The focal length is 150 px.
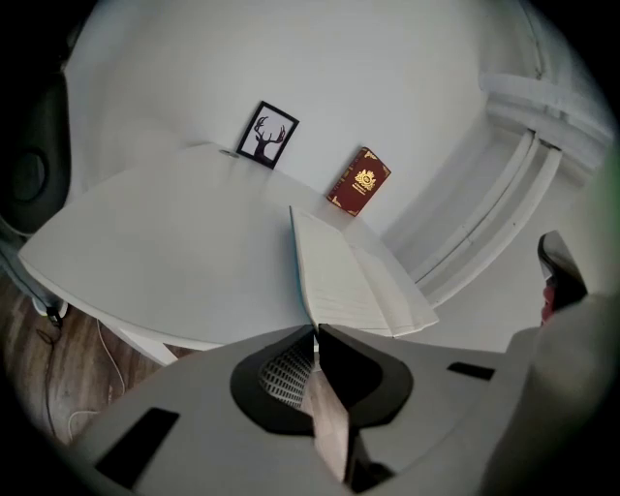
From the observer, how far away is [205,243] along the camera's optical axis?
138 millimetres

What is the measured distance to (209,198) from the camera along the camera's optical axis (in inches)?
7.53

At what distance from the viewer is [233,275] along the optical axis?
133mm

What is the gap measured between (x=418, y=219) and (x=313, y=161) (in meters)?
0.81

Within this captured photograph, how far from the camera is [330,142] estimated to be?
48.9 cm

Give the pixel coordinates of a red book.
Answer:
(358,182)

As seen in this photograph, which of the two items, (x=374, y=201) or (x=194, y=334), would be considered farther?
(x=374, y=201)

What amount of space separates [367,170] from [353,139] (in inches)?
5.69

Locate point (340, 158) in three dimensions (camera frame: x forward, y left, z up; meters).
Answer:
(0.537, -0.116, 0.375)

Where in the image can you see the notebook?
[354, 281]

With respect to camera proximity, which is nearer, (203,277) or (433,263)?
(203,277)

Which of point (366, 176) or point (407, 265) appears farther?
point (407, 265)

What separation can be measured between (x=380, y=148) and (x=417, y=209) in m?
0.50

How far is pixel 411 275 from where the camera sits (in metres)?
0.78

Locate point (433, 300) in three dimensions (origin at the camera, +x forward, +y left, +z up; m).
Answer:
(0.624, -0.645, -0.272)

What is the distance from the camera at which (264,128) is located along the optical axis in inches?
15.89

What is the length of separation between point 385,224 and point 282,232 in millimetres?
787

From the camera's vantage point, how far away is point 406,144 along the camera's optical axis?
52.5 cm

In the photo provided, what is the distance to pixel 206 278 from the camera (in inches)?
4.51
